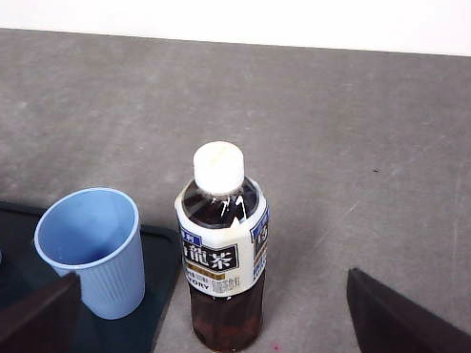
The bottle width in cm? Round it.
6 centimeters
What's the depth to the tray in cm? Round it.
38 centimeters
